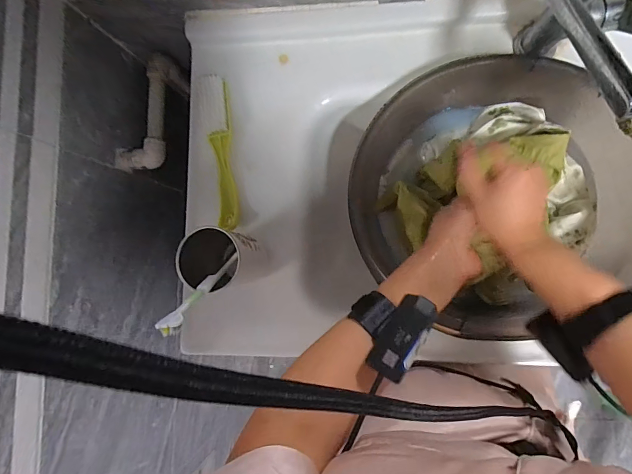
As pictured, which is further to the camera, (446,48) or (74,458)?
(74,458)

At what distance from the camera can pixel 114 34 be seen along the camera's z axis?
62.6 centimetres

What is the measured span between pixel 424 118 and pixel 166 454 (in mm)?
871

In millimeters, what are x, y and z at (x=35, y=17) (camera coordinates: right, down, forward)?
(-374, -295, 524)

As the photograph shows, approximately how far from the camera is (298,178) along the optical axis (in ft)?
1.837

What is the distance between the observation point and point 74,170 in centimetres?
58.2

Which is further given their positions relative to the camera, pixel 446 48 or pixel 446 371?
pixel 446 48

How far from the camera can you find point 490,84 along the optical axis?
502 millimetres

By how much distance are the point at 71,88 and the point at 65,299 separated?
318mm

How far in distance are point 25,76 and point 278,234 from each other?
0.383m

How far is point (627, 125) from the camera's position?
0.965 ft

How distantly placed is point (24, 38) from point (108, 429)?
60.6 cm

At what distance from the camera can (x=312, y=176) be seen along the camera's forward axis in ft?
1.851

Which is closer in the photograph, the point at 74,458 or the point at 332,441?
the point at 332,441

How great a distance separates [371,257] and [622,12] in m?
0.412

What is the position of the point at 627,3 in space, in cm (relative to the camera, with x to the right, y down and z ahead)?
(36.3, -27.1, 38.5)

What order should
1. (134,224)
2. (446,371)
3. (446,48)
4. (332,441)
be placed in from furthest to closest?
(134,224) → (446,48) → (446,371) → (332,441)

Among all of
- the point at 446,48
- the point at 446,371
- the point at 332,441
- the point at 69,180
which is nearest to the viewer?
the point at 332,441

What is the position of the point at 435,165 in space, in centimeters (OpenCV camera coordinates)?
(18.1, -10.7, 52.6)

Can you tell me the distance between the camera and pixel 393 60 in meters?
0.534

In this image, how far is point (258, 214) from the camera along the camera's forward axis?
0.546 metres

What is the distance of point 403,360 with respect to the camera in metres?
0.282

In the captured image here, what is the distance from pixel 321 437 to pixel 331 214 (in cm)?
34.3
